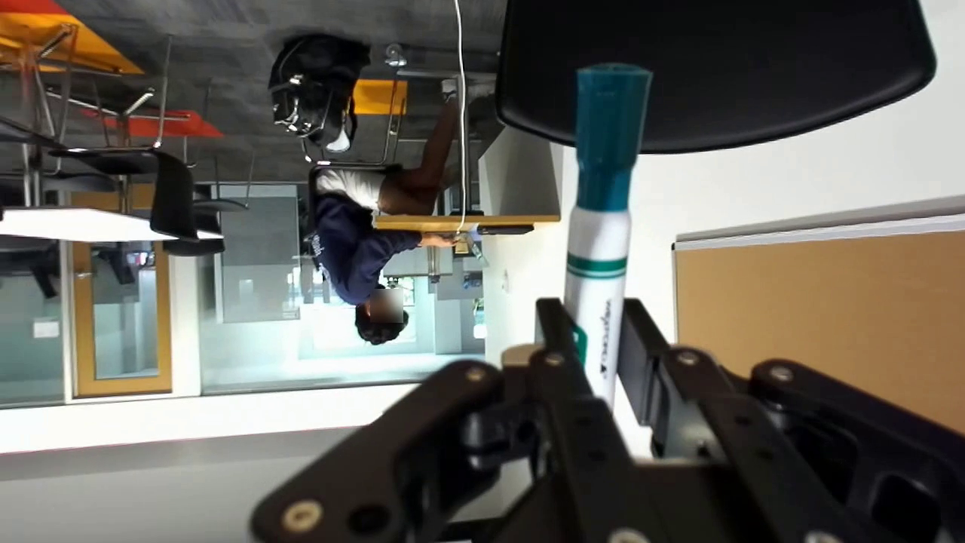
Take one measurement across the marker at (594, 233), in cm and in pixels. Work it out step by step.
Physical size ≈ 1.6 cm
Edge pixels: (569, 231), (629, 238)
Apparent size = √((629 - 569)² + (238 - 231)²) = 60 px
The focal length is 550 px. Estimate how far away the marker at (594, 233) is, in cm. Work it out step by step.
Distance = focal length × physical size / apparent size = 550 × 1.6 / 60 = 14.7 cm
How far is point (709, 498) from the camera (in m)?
0.09
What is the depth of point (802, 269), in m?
0.93
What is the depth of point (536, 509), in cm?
8.6
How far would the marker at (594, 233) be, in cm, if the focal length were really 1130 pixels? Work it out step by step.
Distance = focal length × physical size / apparent size = 1130 × 1.6 / 60 = 30.1 cm
